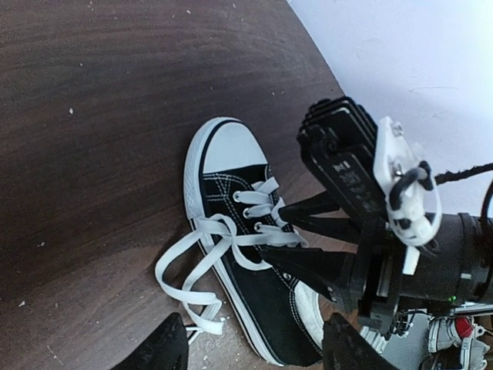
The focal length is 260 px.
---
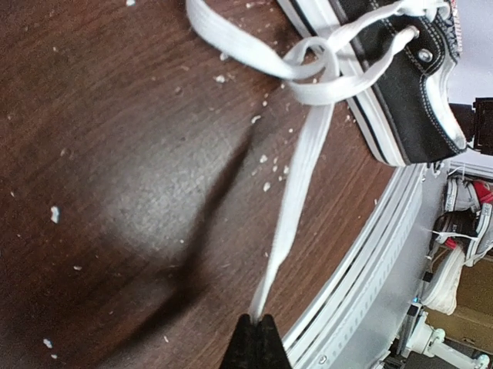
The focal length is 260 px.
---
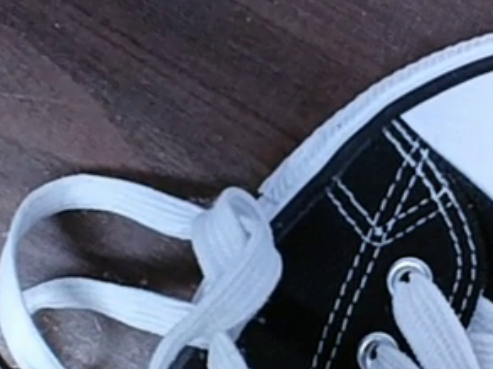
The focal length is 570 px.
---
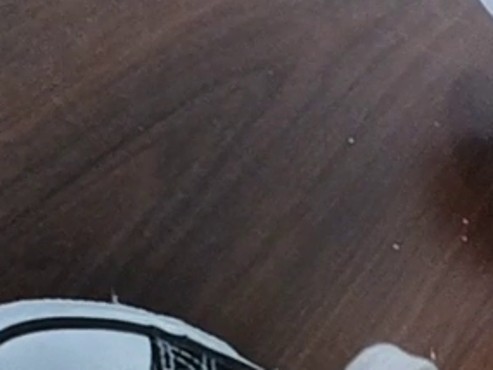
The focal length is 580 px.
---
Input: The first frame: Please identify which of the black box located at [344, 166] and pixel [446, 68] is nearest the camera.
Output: the black box located at [344, 166]
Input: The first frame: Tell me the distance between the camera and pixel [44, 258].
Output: approximately 14.2 centimetres
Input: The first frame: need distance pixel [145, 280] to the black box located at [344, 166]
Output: approximately 17.4 centimetres
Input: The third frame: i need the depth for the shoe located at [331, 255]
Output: approximately 11.7 centimetres
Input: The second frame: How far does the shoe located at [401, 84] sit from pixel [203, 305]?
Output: approximately 16.8 centimetres
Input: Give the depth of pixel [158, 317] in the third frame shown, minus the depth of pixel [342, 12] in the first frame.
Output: -33.3 centimetres
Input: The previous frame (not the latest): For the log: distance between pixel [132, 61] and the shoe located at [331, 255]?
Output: approximately 7.8 centimetres
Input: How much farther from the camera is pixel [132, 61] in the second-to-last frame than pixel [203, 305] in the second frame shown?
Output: 4.5 centimetres
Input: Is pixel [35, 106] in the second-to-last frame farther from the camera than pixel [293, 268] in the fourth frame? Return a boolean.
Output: false
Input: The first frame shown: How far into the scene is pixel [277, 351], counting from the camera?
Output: approximately 20.9 centimetres
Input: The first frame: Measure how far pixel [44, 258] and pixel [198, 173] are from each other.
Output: approximately 14.3 centimetres
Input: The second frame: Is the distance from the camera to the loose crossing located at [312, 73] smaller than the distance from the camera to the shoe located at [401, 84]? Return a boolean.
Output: true
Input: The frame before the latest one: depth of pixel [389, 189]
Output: approximately 11.6 centimetres
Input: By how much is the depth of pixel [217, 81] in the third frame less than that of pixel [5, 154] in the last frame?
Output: 6.1 centimetres
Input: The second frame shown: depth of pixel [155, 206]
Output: approximately 8.7 centimetres
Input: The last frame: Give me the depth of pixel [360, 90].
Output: approximately 32.2 centimetres
